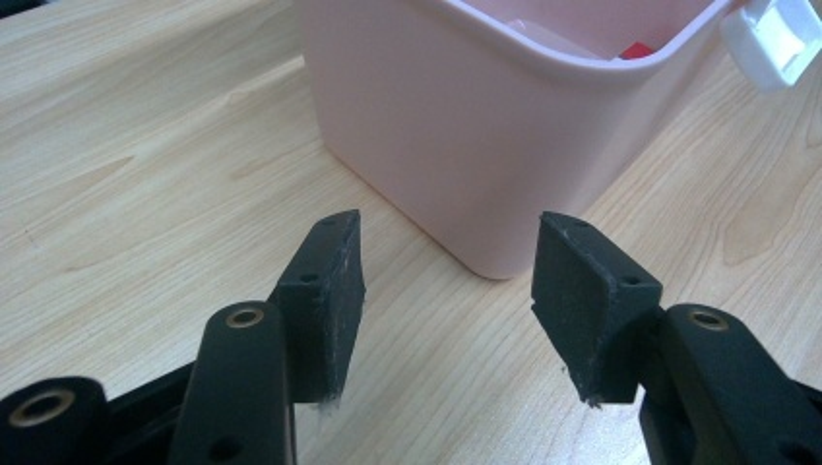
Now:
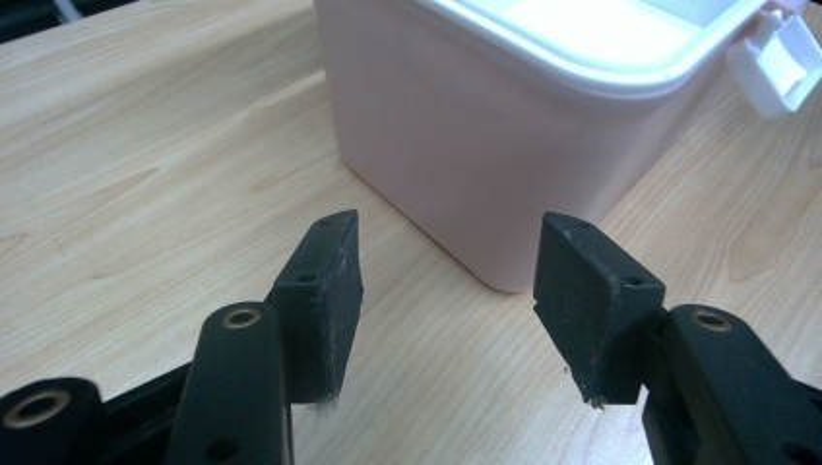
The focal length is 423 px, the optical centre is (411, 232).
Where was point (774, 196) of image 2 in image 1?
[769, 178]
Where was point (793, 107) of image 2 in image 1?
[791, 82]
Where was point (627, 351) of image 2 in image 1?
on the gripper
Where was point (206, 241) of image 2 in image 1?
[184, 231]
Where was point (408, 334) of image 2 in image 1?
[392, 324]
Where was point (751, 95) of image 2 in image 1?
[746, 70]
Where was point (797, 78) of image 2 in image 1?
[795, 51]
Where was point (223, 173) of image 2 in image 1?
[202, 161]
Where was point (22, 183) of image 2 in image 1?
out of view
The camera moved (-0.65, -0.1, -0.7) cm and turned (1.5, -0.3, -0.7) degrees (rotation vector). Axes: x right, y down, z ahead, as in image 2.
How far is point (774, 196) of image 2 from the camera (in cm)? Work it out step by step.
Same point in image 1: (769, 178)
Lens distortion: small
Without the rotation = (769, 178) rotated by (-1.5, 0.3, 0.7) degrees = (772, 193)
Shift in y = 193 − 196 = -3 px, too small to triangulate
Depth ≈ 26.2 cm
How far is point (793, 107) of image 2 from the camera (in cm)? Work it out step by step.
Same point in image 1: (791, 82)
Lens distortion: small
Without the rotation = (791, 82) rotated by (-1.5, 0.3, 0.7) degrees = (793, 98)
Shift in y = 98 − 107 = -9 px, too small to triangulate
Depth ≈ 15.0 cm
